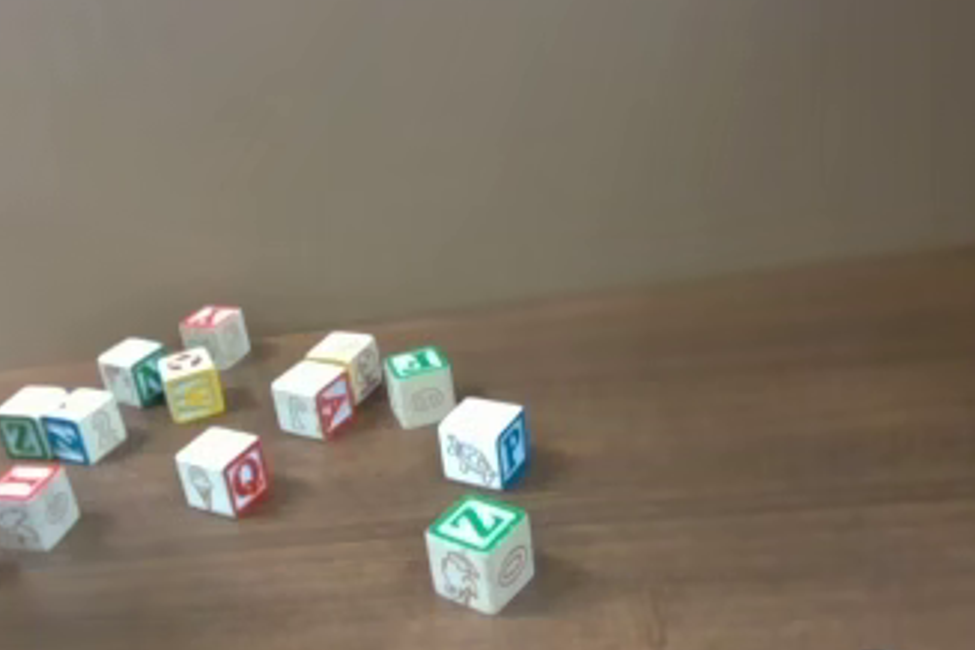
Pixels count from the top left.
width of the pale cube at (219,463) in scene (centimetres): 4
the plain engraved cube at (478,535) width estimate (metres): 0.04
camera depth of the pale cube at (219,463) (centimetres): 46
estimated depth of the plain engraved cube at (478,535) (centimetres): 37
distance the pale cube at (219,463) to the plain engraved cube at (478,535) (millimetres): 142
